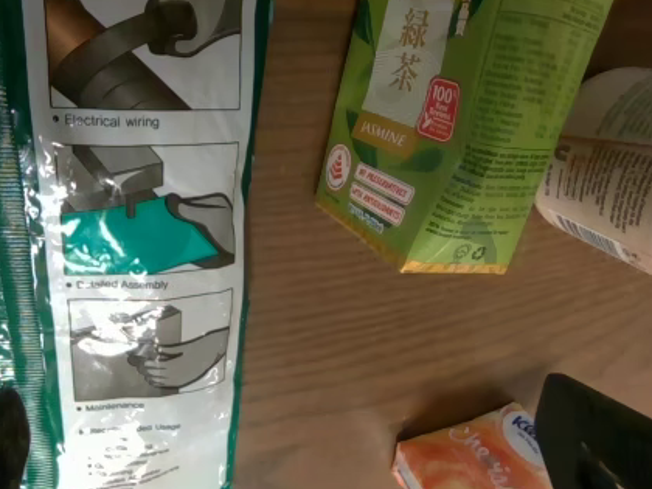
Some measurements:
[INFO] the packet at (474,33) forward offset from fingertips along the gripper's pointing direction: 0.054 m
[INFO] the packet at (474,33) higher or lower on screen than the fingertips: higher
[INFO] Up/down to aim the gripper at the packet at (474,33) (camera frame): up
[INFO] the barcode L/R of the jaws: right
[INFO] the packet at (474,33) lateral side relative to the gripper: right
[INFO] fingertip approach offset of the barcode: 0.087 m
